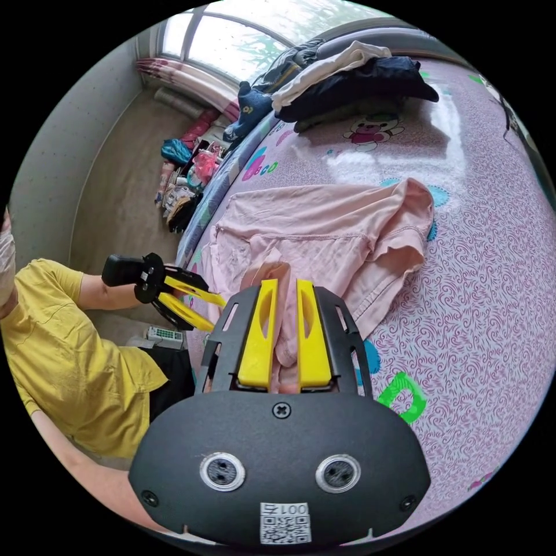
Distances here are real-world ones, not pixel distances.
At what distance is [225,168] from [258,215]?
704mm

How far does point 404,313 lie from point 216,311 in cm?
37.2

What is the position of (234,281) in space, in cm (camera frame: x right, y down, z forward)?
(-9.7, -0.4, 34.4)

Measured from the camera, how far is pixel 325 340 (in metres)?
0.074

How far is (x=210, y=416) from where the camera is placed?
0.133 feet

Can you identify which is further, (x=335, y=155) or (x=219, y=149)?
(x=219, y=149)

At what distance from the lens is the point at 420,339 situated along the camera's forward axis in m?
0.098

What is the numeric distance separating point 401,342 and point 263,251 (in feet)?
0.742

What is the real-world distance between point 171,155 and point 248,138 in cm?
154.6

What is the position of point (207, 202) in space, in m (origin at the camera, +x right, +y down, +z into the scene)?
(-0.363, -0.403, 0.720)

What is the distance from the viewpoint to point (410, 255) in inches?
4.17

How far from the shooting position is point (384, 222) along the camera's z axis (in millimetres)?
133

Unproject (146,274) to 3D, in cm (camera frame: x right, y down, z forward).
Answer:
(-20.4, -1.4, 20.2)

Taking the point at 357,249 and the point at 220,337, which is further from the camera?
the point at 357,249

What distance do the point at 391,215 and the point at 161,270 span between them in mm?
296

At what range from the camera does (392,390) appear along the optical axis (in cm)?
9.9

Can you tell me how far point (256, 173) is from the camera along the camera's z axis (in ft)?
1.588

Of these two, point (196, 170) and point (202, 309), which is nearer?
point (202, 309)

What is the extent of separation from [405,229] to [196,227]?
831 mm

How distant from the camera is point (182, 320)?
20.2cm

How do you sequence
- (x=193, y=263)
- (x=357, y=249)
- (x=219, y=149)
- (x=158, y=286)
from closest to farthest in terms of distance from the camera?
(x=357, y=249) → (x=158, y=286) → (x=193, y=263) → (x=219, y=149)

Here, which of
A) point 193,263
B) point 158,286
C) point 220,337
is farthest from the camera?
point 193,263

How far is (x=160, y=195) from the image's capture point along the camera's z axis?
1.644 metres
